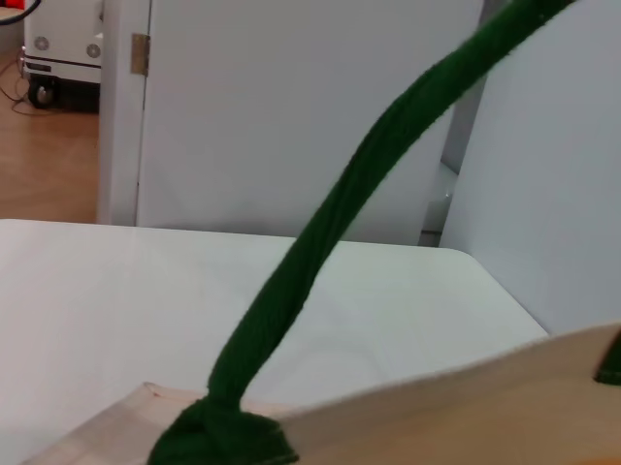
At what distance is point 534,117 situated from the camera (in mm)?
677

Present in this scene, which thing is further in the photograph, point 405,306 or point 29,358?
point 405,306

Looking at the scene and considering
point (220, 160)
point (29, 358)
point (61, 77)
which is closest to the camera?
point (29, 358)

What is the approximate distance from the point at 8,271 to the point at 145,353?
183 mm

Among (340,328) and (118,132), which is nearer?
(340,328)

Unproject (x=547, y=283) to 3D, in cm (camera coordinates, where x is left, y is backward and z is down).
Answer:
(-24.8, -63.6, 5.3)

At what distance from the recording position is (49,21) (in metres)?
2.814

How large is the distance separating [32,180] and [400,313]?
1962 mm

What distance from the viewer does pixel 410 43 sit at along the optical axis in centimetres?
75.2

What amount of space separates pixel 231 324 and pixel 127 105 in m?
0.337

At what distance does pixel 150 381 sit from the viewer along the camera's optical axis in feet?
1.491

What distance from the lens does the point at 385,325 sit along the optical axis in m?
0.590

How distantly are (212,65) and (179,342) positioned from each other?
0.364 metres

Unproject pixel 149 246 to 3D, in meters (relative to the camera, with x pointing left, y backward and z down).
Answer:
(0.188, -0.663, 0.014)

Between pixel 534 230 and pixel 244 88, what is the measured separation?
38.6 centimetres

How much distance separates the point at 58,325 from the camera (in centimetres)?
50.2

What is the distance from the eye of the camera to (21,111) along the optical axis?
2957mm

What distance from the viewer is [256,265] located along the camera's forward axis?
664 millimetres

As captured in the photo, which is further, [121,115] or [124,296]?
[121,115]

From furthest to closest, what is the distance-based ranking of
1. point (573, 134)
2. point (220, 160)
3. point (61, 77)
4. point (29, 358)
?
1. point (61, 77)
2. point (220, 160)
3. point (573, 134)
4. point (29, 358)

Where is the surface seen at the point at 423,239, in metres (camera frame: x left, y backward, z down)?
(-0.161, -0.887, 0.009)

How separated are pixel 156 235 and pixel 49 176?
1.771 metres

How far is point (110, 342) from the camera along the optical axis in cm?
49.2
